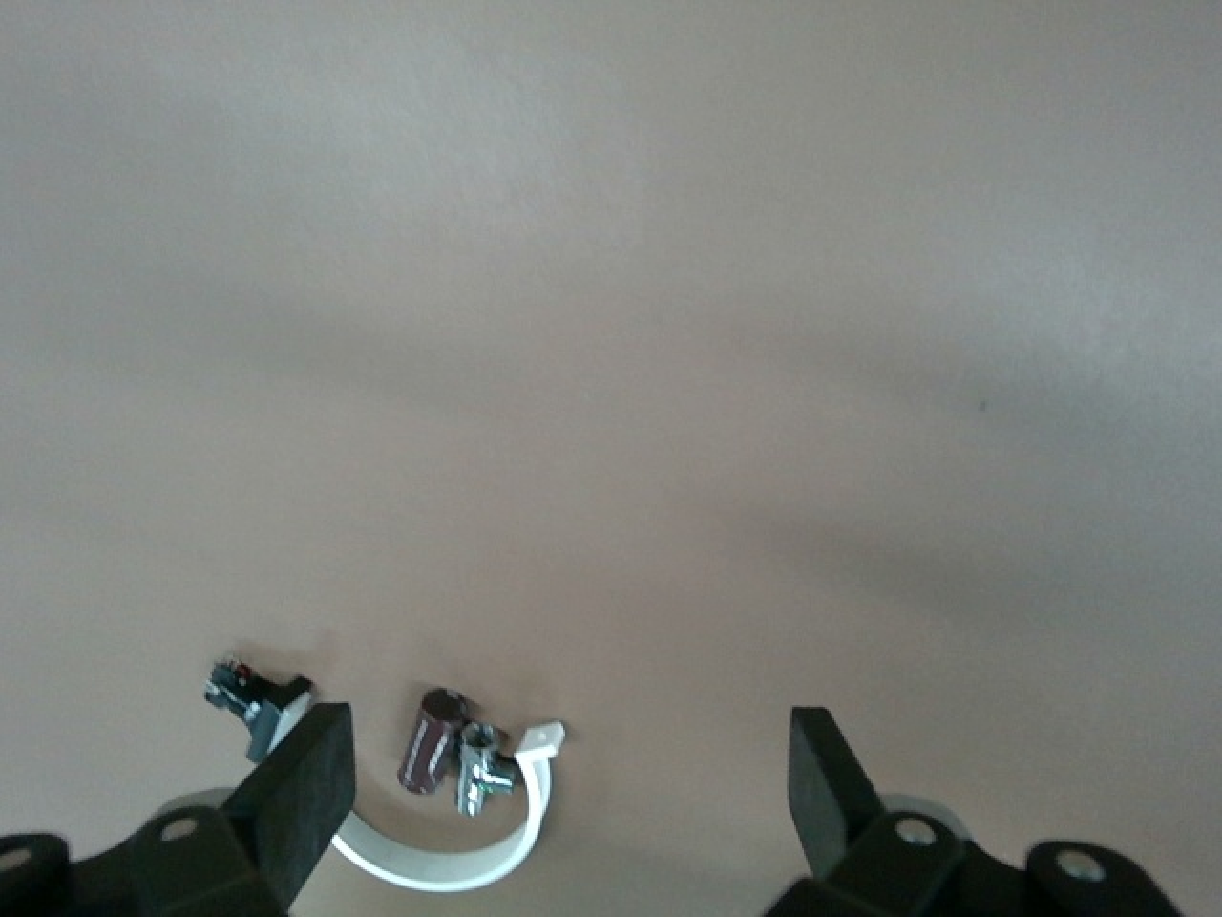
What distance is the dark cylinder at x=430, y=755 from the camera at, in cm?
45.3 cm.

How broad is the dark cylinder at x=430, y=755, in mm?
28 mm.

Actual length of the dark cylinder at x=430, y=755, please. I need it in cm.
6.8 cm.

